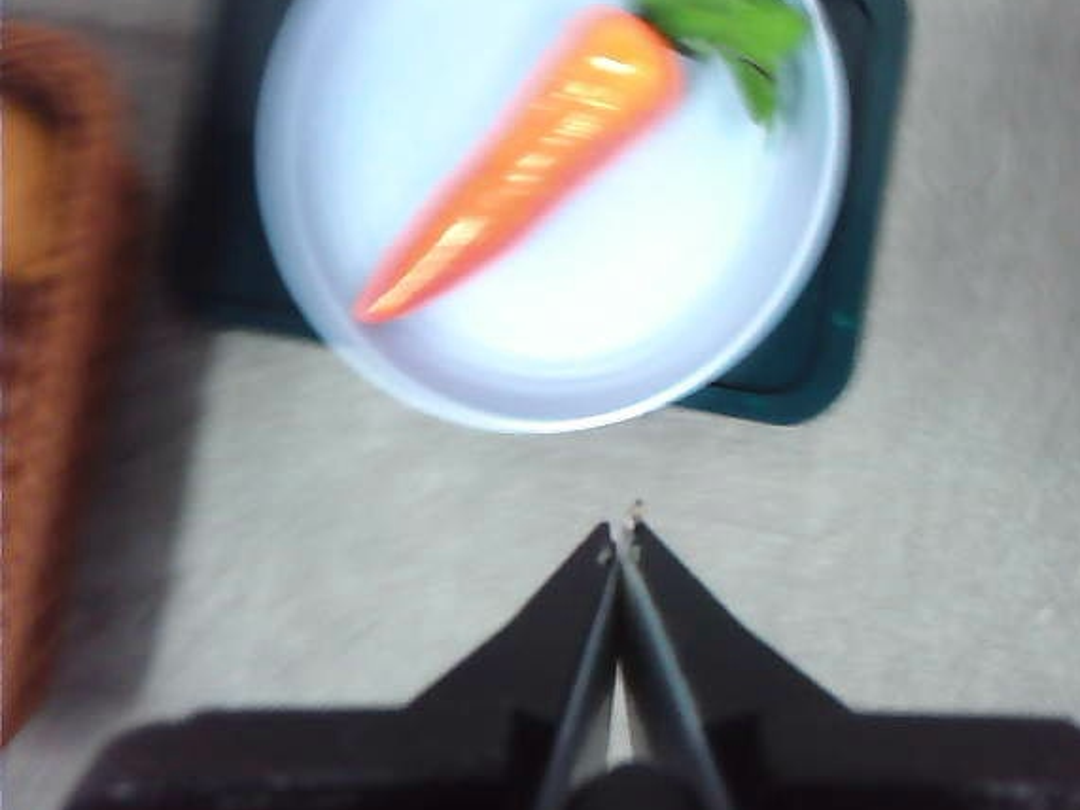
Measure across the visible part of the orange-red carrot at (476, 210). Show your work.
Actual size ≈ 13.5 cm
Edges: (366, 321), (656, 31)
Size in the image = √((656 - 366)² + (321 - 31)²) = 410 px
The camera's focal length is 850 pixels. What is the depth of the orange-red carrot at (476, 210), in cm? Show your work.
Distance from the camera = focal length · actual size / size in the image = 850 · 13.5 / 410 = 28.0 cm
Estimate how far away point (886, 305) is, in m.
0.28
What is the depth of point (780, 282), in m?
0.27
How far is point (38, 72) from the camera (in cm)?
28.8
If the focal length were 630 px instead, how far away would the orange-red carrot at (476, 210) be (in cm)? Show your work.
Distance from the camera = focal length · actual size / size in the image = 630 · 13.5 / 410 = 20.7 cm
